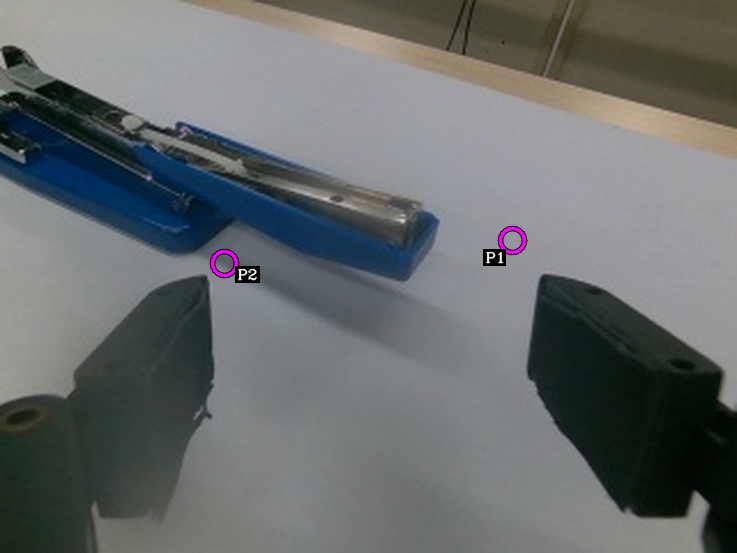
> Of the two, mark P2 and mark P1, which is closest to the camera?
Mark P2, by the look of it.
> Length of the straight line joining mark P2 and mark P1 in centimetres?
Approximately 11.8 cm.
